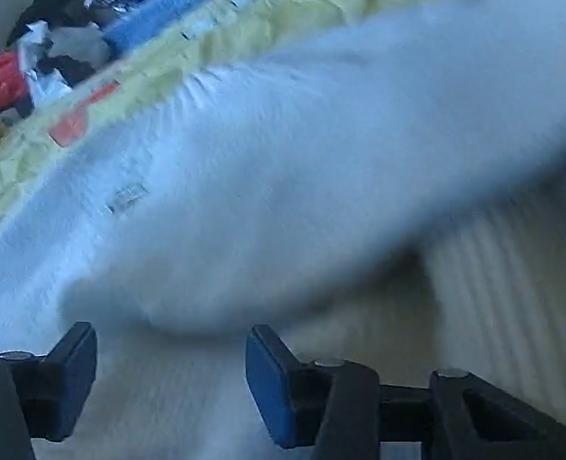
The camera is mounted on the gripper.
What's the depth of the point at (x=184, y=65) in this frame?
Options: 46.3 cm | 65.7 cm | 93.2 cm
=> 46.3 cm
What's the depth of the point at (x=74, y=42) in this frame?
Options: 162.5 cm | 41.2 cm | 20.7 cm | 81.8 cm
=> 81.8 cm
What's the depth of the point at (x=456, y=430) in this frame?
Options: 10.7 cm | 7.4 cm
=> 7.4 cm
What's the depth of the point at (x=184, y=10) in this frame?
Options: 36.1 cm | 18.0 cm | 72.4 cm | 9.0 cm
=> 72.4 cm
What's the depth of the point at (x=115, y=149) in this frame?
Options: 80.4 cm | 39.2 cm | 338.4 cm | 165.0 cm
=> 39.2 cm
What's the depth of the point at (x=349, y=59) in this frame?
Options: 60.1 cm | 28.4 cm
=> 28.4 cm
